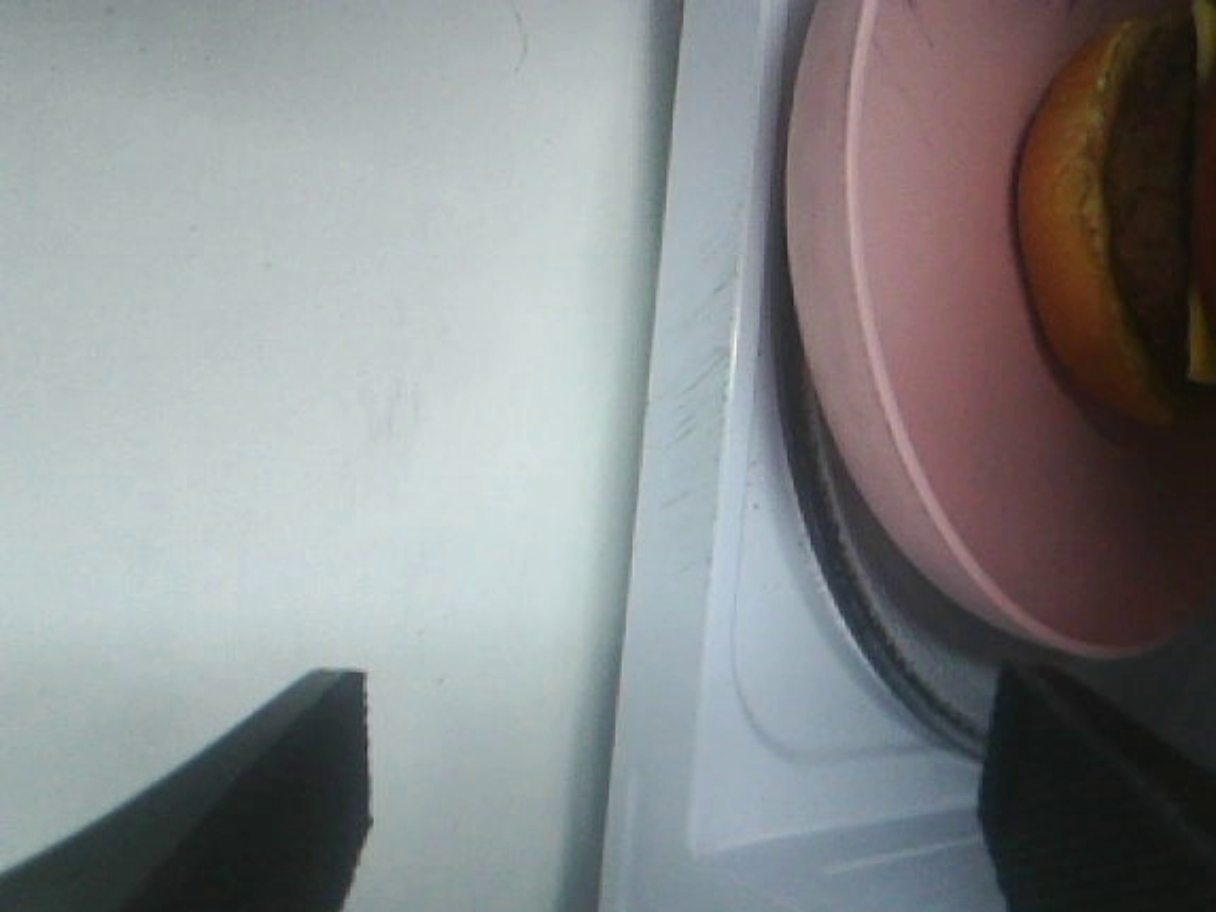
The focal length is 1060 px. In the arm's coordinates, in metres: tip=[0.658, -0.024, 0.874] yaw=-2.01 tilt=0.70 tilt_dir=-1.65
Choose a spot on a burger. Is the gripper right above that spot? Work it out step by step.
Burger: pixel (1168, 211)
Going straight down, the gripper lands at: (288, 553)
Gap right in the image ≈ 0.174 m
Gap up in the image ≈ 0.073 m
Image right, in the arm's axes = (cos(yaw), sin(yaw)) = (cos(-2.01), sin(-2.01)) = (-0.425, -0.905)
Image up, in the arm's axes = (-sin(yaw), cos(yaw)) = (0.905, -0.425)
Move = gap right × image right + gap up × image up = 0.174 × (-0.425, -0.905) + 0.073 × (0.905, -0.425) = (-0.008, -0.188) m
Target = tip + move = (0.658, -0.024) + (-0.008, -0.188) = (0.650, -0.212) m
Distance to move = √((-0.008)² + (-0.188)²) = 0.188 m
Lined up (within 0.02 m)? 0.188 ≥ 0.02, so no
